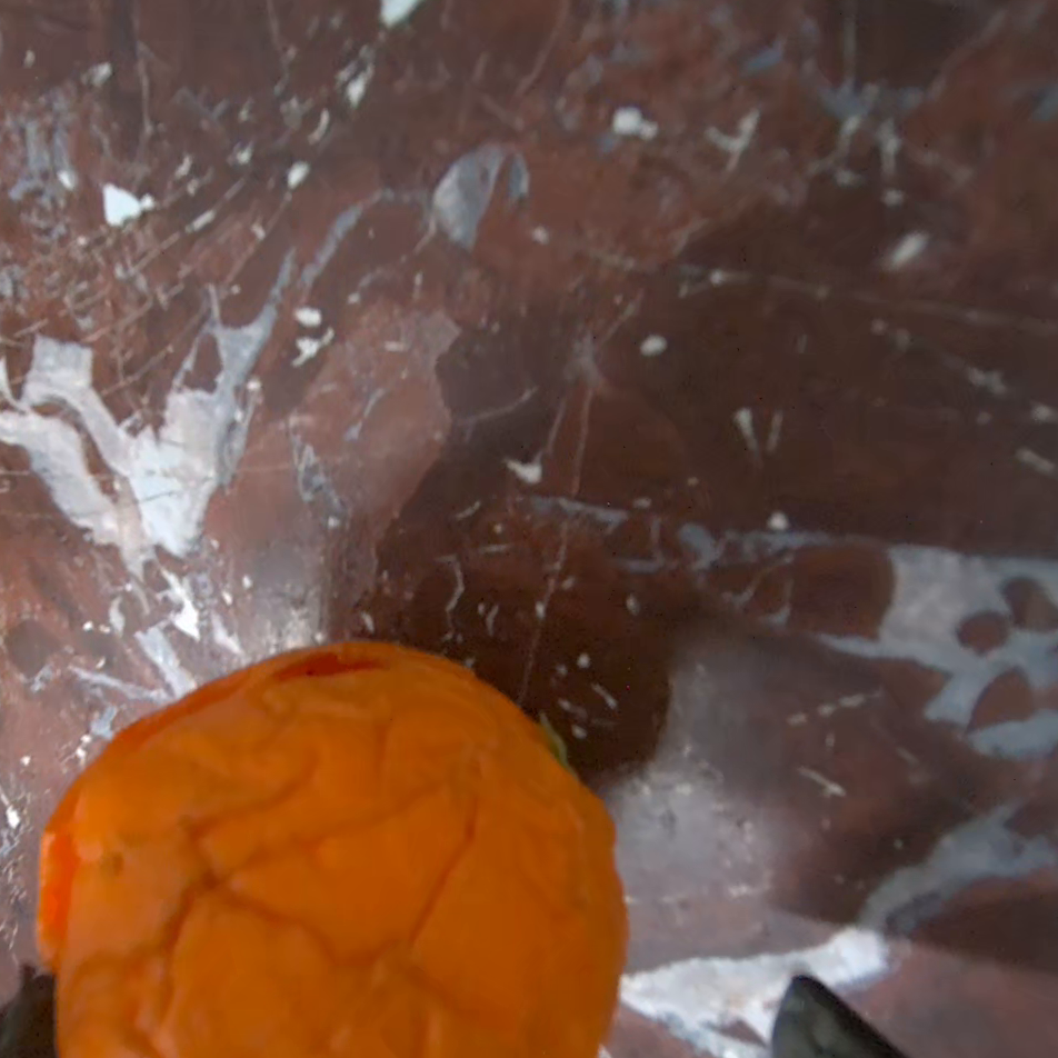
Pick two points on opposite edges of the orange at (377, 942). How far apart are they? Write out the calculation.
Real size ~ 6.6 cm
Edges: (39, 942), (624, 942)
Size in the image = 624 - 39 = 585 px
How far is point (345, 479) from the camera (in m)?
0.109
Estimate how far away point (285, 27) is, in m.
0.091
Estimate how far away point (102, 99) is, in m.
0.103
